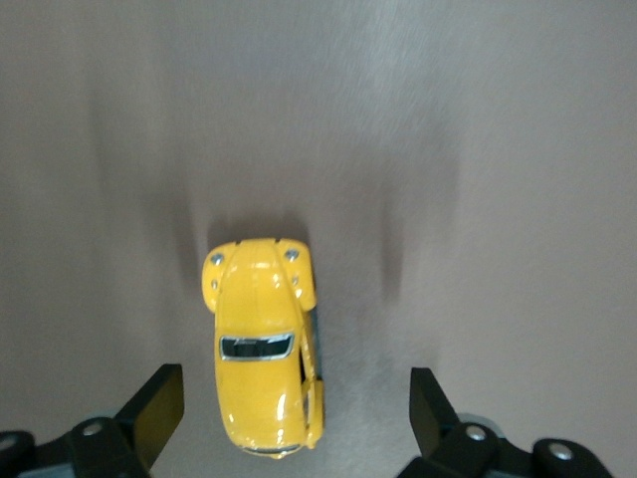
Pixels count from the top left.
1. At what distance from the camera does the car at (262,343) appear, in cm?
~15.3 cm
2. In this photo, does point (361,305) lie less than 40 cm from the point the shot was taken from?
Yep
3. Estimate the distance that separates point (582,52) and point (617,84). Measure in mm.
~20 mm
